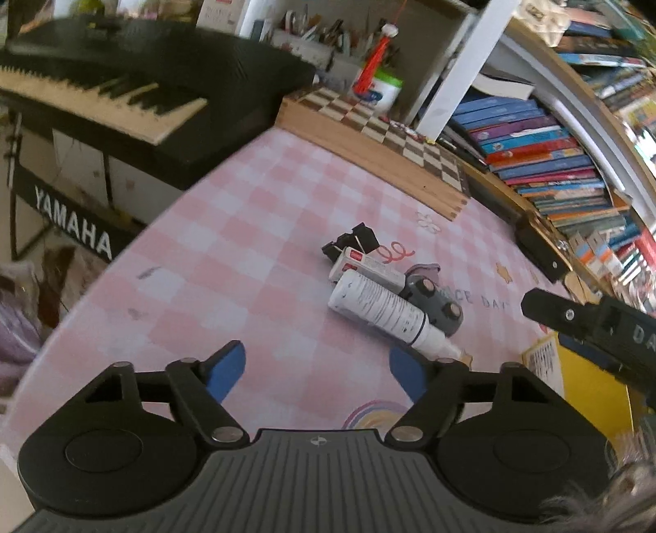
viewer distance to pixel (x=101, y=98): 0.282 metres
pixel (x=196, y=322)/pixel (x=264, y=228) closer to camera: Pixel (x=196, y=322)
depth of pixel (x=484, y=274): 0.355 metres
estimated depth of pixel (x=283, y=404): 0.177 metres
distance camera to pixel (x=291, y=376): 0.191 metres
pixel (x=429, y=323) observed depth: 0.227 metres
